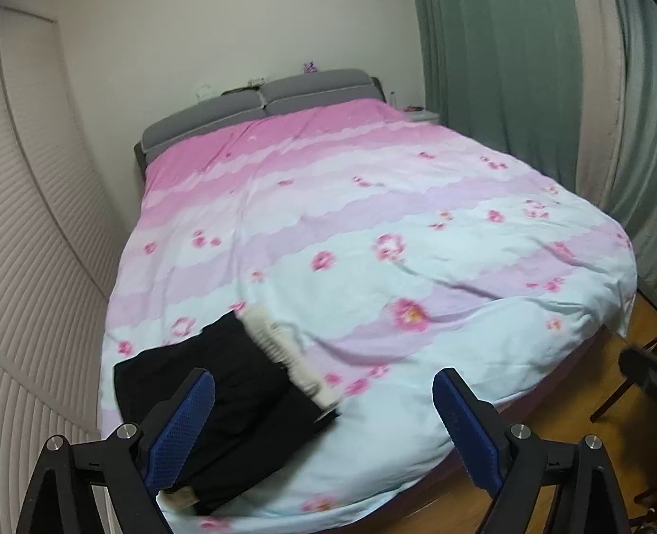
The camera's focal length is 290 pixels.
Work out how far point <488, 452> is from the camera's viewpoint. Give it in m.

0.065 metres

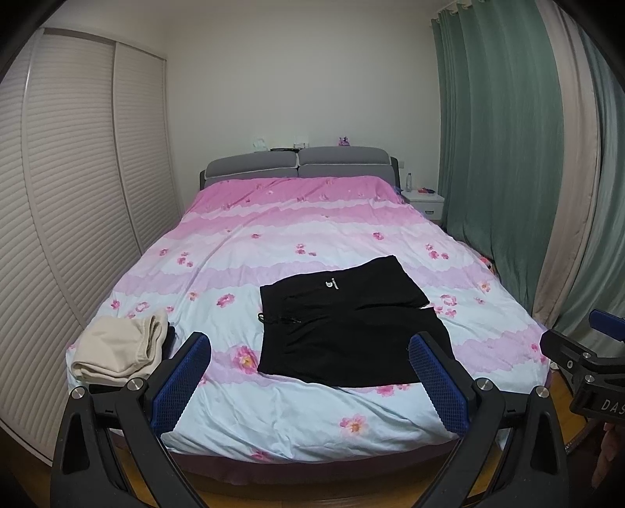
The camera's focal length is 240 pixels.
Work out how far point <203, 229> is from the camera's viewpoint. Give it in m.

1.284 metres

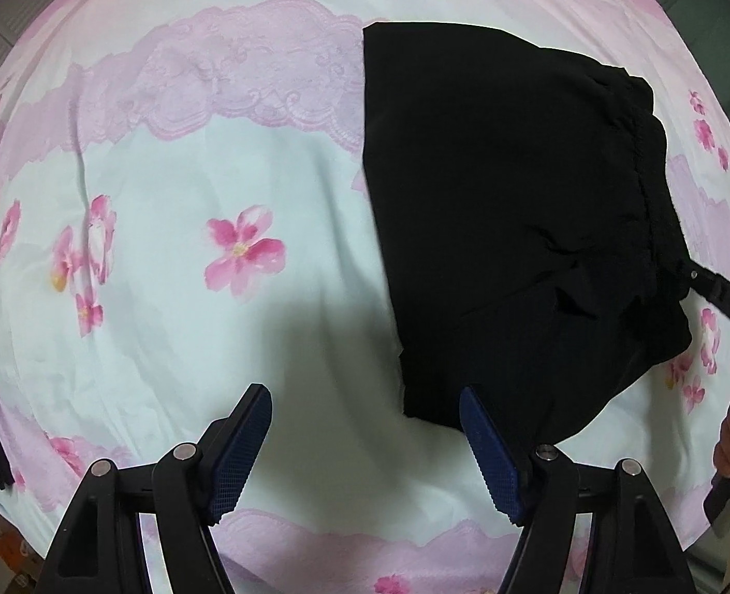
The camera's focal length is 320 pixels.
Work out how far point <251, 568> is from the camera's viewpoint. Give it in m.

0.169 metres

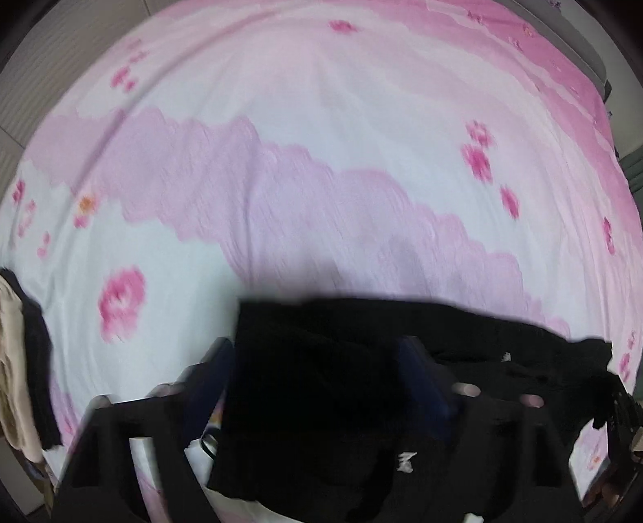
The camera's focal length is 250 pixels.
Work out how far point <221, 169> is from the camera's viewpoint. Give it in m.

0.203 metres

